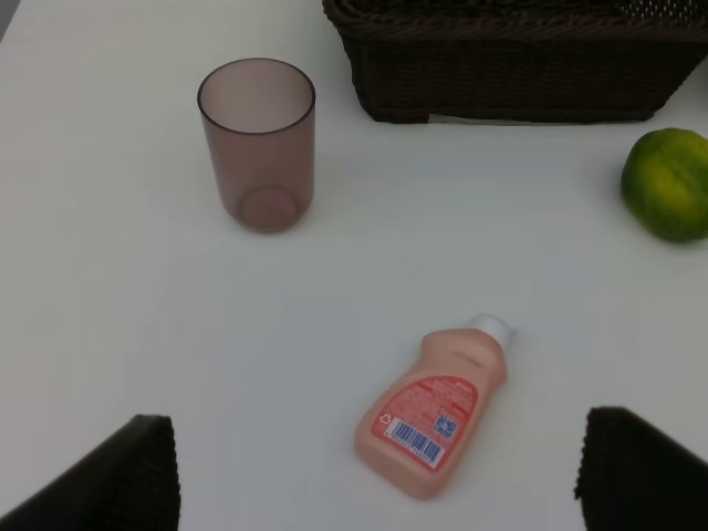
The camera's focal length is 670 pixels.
### How wide is the translucent mauve cup from the gripper's point of view? [centimeters] A rough figure will do. Leave out the unit.
6

### How wide is the pink bottle from the gripper's point of view? [centimeters] A rough figure will do. Leave out the unit.
5

### the depth at the green-yellow fruit? [centimeters] A rough figure will do. Leave out the unit.
45

### I need the actual distance from the translucent mauve cup at (257, 102) to the pink bottle at (414, 436), not the on-screen one. [centimeters] A rough figure will do. Leave out the unit.
23

### What's the end-to-end length of the translucent mauve cup? [centimeters] A rough figure will do. Leave out the unit.
11

### How long do you think the pink bottle is? [centimeters] A rough figure will do. Leave out the unit.
11

